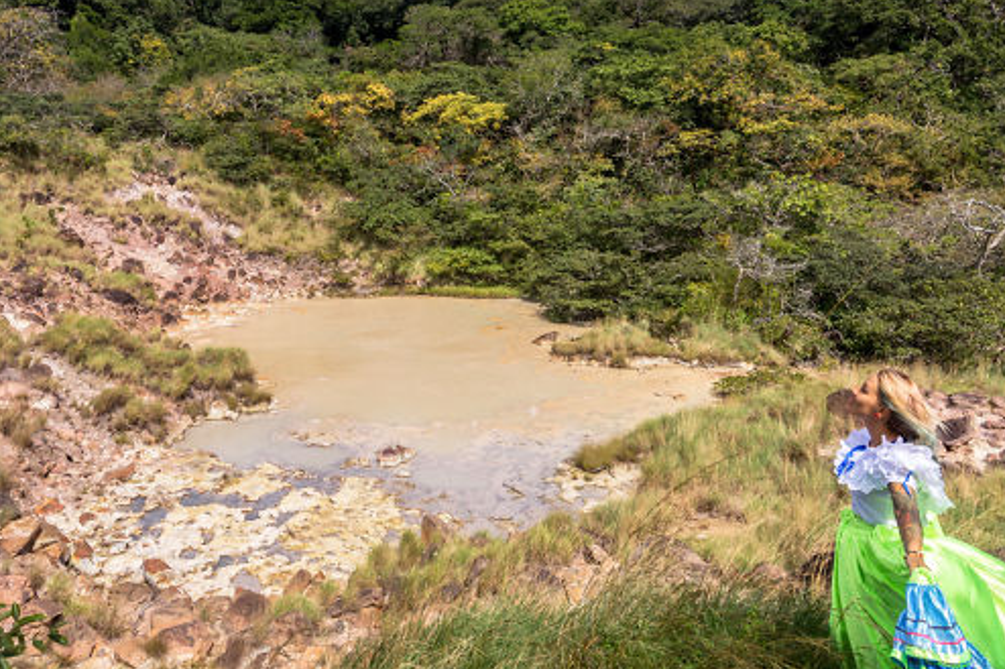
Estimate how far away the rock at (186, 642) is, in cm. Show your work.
Endpoints: (161, 642), (216, 633)
Physical size ≈ 35.1 cm
Apparent size = √((216 − 161)² + (642 − 633)²) = 56 px
Focal length ≈ 700 px
Distance = focal length × physical size ÷ apparent size = 700 × 35.1 ÷ 56 = 438.8 cm
